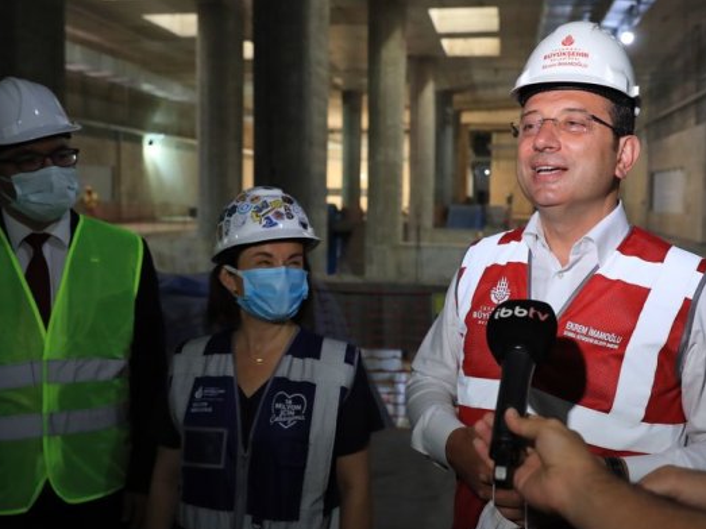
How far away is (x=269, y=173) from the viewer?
10376 mm

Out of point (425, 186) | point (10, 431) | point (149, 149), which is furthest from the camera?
point (149, 149)

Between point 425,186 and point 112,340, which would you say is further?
point 425,186

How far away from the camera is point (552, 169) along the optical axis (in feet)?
6.24

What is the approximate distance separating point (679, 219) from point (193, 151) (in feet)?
94.4

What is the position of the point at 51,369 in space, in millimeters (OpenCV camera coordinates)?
(-1057, 366, 2444)

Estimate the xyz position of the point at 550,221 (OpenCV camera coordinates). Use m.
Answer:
(0.59, -0.13, 1.99)

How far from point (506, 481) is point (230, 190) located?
19.3 m

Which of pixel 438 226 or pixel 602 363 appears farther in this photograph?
pixel 438 226

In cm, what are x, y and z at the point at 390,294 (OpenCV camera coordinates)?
(39, 31, 686)

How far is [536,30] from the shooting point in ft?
70.3

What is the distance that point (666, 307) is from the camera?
1699 millimetres

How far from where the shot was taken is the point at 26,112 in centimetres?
268

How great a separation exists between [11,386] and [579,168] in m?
2.01

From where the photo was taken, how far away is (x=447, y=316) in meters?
2.14

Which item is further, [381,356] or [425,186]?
[425,186]

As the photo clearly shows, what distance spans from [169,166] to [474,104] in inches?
710

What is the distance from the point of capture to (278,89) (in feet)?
33.2

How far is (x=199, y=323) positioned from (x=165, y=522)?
353 cm

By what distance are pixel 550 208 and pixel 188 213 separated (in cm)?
3964

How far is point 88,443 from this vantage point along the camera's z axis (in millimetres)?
2478

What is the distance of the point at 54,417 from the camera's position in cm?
243

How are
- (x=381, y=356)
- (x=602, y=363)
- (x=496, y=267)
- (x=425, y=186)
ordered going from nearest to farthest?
1. (x=602, y=363)
2. (x=496, y=267)
3. (x=381, y=356)
4. (x=425, y=186)
